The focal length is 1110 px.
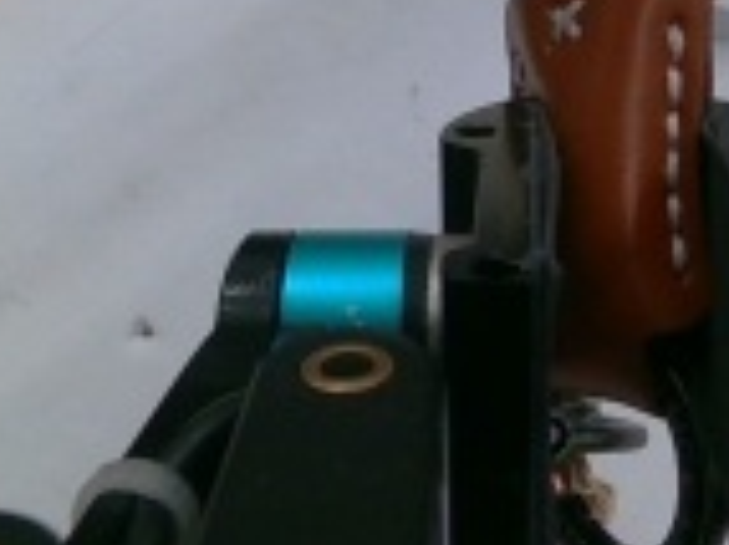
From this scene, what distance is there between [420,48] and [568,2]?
193 mm

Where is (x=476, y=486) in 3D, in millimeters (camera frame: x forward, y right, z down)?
(81, 8, 15)

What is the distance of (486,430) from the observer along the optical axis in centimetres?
7.9

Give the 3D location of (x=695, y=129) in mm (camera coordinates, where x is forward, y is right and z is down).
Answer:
(84, 26, -11)

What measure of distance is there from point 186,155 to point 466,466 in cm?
20.2

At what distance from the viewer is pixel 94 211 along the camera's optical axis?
27.0 centimetres

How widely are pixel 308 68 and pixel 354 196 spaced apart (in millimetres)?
35

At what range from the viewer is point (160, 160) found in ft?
0.892

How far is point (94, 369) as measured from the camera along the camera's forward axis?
10.31 inches

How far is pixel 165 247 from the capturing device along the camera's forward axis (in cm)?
26.7

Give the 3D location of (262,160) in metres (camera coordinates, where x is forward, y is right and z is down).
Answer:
(0.270, -0.024, -0.027)

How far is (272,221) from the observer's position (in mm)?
266

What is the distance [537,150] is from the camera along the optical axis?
0.275 ft

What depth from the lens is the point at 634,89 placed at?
0.268 ft

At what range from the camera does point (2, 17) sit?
0.931 ft
